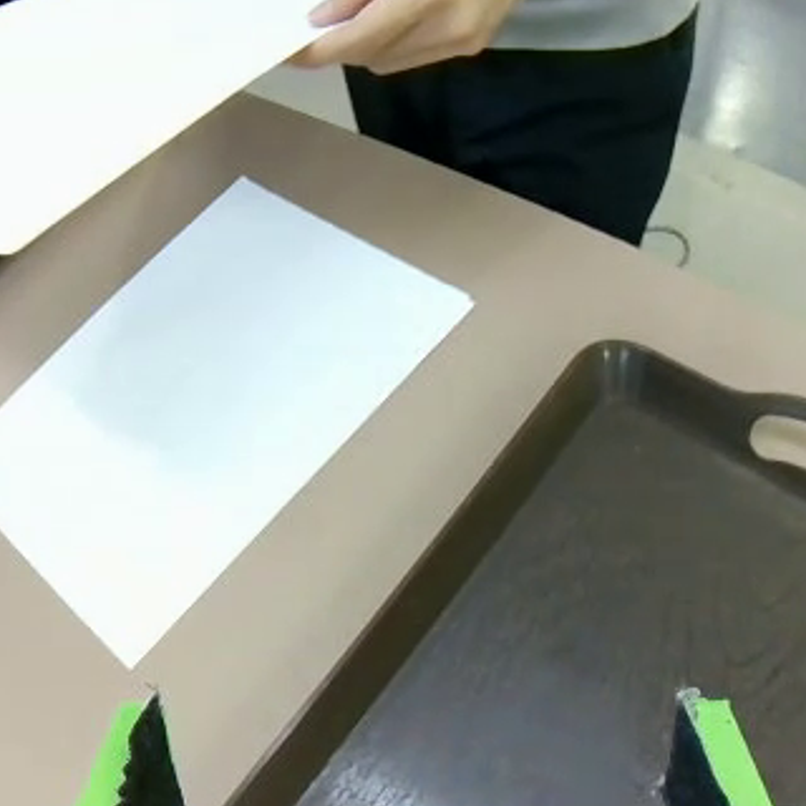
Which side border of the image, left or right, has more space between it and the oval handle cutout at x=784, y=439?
left
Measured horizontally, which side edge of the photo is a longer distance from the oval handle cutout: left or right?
left
